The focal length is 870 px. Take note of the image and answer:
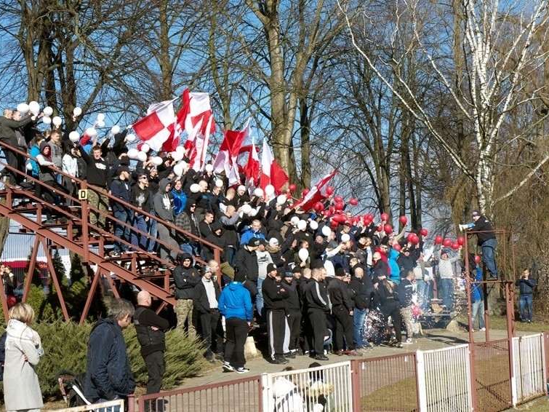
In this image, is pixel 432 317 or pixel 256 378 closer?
pixel 256 378

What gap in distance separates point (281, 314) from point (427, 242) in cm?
1578

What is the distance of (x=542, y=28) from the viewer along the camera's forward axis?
26951 mm

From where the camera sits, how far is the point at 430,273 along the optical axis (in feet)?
73.1

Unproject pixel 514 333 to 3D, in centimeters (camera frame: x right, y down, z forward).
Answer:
(545, 288, 1968)

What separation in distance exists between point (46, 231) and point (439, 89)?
23150mm

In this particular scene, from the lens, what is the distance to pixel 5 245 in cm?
2220

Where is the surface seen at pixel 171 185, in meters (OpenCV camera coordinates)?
(-2.01, -0.39, 16.96)

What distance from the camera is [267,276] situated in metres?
15.5

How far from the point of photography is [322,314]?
1620cm

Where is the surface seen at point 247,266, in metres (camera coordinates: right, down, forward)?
(-0.49, 1.10, 15.92)

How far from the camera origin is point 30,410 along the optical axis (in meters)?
8.61

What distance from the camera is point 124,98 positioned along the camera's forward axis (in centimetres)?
2195

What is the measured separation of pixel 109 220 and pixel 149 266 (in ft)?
4.12

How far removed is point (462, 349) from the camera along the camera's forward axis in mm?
11721

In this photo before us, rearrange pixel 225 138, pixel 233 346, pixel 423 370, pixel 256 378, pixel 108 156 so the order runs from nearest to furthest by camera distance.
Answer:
1. pixel 256 378
2. pixel 423 370
3. pixel 233 346
4. pixel 108 156
5. pixel 225 138

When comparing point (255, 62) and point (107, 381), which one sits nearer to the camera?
point (107, 381)

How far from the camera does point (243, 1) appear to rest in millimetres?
29690

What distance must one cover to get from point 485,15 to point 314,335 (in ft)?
34.1

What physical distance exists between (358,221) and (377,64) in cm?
1431

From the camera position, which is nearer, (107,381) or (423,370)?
(107,381)

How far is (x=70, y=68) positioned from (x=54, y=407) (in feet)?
38.0

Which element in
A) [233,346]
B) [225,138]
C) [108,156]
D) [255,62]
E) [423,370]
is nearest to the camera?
[423,370]
